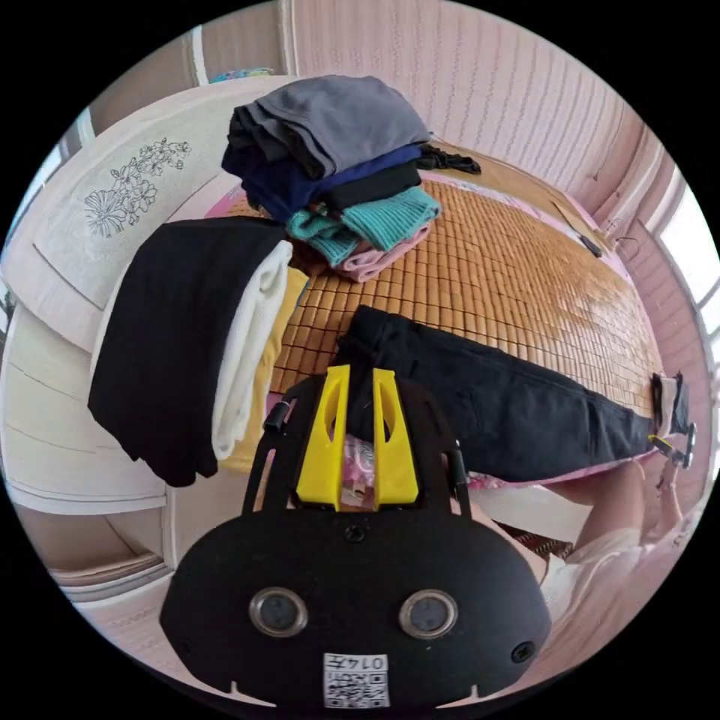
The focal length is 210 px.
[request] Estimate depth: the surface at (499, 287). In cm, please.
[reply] 43.3 centimetres
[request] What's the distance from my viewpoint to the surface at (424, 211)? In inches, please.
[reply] 12.0 inches
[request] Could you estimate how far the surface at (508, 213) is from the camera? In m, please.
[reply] 0.575 metres
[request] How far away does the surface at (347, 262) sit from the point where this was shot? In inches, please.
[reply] 14.7 inches
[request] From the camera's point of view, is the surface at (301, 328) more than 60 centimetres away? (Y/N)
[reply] N
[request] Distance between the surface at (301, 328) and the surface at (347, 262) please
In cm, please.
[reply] 15.5 centimetres
